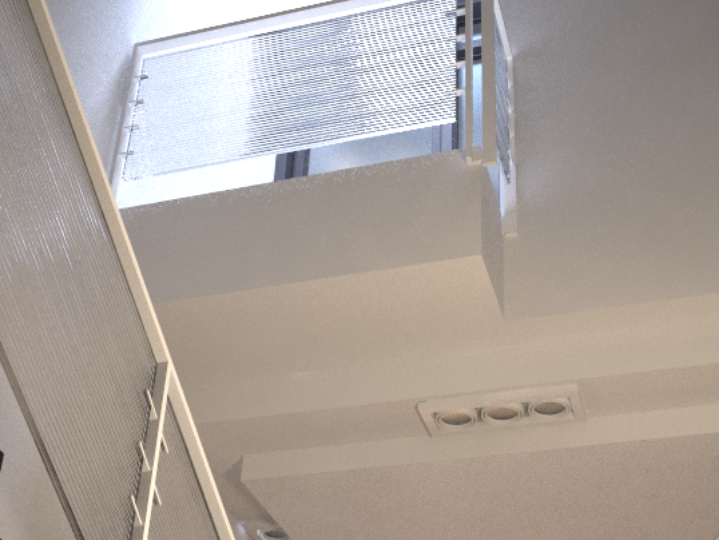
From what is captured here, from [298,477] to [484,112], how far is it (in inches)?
68.3

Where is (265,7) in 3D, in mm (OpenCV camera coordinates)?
(-576, -1587, 7496)

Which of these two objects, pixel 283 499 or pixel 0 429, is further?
pixel 283 499

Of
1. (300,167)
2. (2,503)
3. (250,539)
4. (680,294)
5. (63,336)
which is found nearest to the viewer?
(63,336)

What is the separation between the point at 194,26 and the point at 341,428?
244 centimetres

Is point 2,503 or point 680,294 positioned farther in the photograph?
point 680,294

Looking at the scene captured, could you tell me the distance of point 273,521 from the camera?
5.76 meters

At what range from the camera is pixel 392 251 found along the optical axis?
4439mm

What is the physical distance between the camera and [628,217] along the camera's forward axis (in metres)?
4.76

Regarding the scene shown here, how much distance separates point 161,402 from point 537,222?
2.30 meters

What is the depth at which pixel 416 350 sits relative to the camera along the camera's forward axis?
484cm

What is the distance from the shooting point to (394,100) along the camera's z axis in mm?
4816

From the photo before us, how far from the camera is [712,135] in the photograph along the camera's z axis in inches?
192

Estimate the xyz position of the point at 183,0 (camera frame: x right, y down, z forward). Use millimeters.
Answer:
(-891, -1349, 6215)

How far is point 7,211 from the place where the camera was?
2482mm

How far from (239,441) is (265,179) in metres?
2.03

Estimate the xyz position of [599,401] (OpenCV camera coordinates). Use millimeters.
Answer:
(963, 527, 4726)

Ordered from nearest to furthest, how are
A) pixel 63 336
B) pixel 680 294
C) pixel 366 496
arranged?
1. pixel 63 336
2. pixel 680 294
3. pixel 366 496

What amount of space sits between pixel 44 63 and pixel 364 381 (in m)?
2.44

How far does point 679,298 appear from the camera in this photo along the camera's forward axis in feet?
14.7

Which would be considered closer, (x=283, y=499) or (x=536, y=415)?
(x=536, y=415)

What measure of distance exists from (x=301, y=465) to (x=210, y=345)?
0.69 meters

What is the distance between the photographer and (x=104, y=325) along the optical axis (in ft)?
9.21
